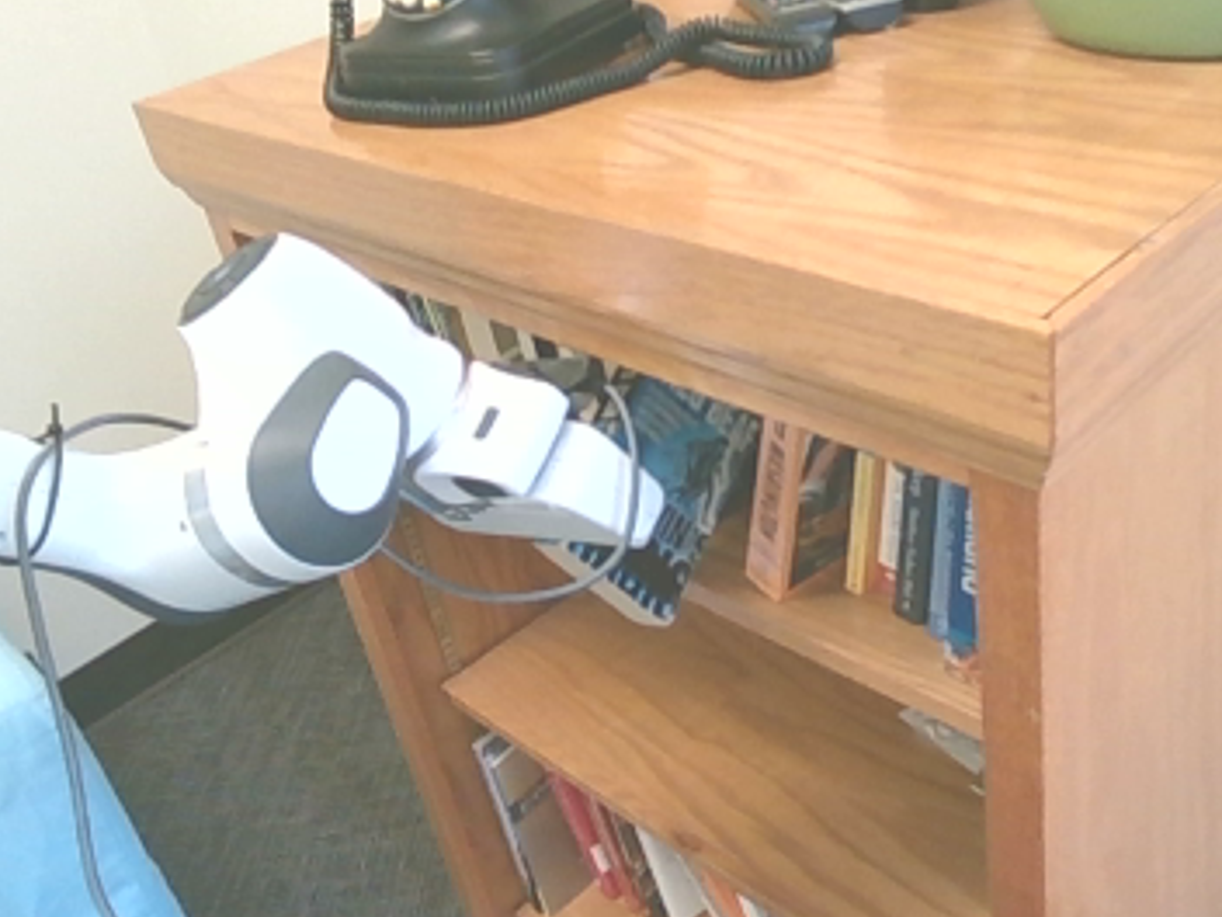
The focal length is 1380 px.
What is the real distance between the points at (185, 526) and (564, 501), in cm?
19.0
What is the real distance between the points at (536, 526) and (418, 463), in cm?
9.8
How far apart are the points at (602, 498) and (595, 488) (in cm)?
0.7
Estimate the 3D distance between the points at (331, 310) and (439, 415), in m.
0.08
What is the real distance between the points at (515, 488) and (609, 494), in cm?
5.4
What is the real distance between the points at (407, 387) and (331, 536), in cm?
10.5
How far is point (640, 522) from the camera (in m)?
0.76
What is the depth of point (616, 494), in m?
0.75
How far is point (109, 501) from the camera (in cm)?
70.1
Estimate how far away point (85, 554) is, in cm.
68.8
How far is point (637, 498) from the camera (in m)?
0.76
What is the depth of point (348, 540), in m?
0.66
